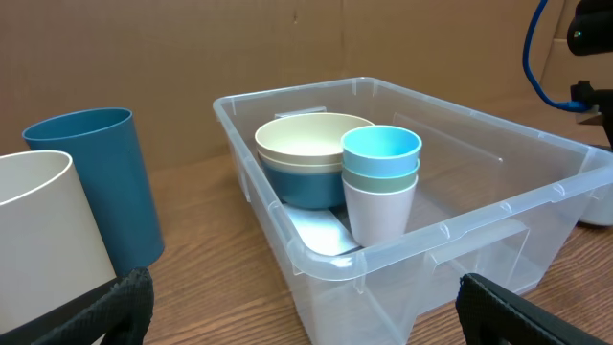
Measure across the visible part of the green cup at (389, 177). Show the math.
Physical span ≈ 6.7 cm
Edge pixels: (346, 181), (417, 175)
Apparent span = sqrt((417 - 346)^2 + (181 - 175)^2) = 71 px
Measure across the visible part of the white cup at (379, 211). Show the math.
Physical span ≈ 6.2 cm
Edge pixels: (349, 213), (409, 211)
Apparent span = sqrt((409 - 349)^2 + (213 - 211)^2) = 60 px
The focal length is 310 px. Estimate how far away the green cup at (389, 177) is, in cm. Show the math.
Distance from the camera = focal length * physical span / apparent span = 310 * 6.7 / 71 = 29.3 cm
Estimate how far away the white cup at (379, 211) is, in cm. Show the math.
Distance from the camera = focal length * physical span / apparent span = 310 * 6.2 / 60 = 32.0 cm
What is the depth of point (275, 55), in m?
0.58
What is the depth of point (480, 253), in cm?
22.8
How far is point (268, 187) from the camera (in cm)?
23.4
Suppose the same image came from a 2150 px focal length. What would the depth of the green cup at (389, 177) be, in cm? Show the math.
Distance from the camera = focal length * physical span / apparent span = 2150 * 6.7 / 71 = 202.9 cm
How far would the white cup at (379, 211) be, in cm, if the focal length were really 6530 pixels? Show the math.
Distance from the camera = focal length * physical span / apparent span = 6530 * 6.2 / 60 = 674.8 cm
